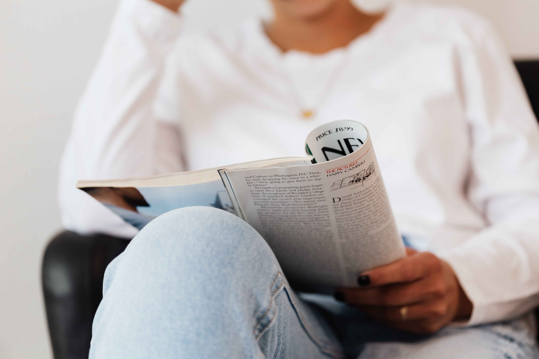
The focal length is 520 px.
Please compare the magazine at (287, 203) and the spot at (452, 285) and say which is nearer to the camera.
the magazine at (287, 203)

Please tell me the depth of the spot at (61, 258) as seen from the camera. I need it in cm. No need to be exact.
approximately 68 cm

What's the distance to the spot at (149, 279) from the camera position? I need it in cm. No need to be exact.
approximately 41 cm

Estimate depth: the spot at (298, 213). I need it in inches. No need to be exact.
approximately 19 in

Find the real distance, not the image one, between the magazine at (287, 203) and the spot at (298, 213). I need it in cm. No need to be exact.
approximately 2 cm

